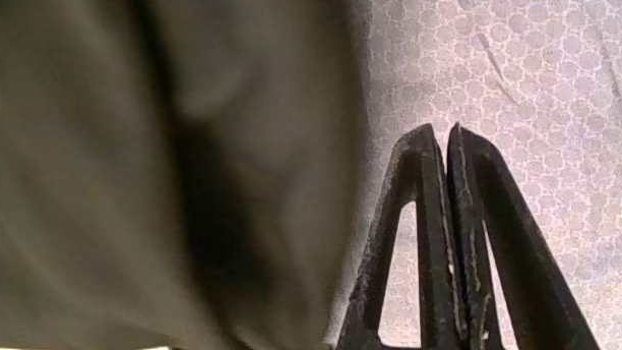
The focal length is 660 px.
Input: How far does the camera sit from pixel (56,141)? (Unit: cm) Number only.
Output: 27.0
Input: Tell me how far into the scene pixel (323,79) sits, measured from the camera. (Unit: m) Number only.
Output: 0.240
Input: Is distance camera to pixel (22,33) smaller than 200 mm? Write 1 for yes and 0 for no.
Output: 0
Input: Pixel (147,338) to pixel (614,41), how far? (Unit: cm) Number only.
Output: 23.8
